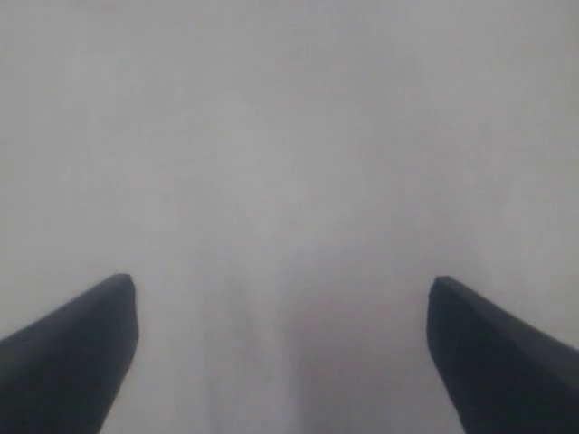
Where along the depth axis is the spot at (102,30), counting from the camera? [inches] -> Its depth is about 11.2in.
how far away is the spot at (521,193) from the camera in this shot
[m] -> Looks like 0.225m.
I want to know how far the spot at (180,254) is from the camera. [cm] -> Somewhere near 23.7cm.
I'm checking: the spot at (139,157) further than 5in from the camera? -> yes
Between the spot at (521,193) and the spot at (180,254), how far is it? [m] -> ~0.177m
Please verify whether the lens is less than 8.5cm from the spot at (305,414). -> no
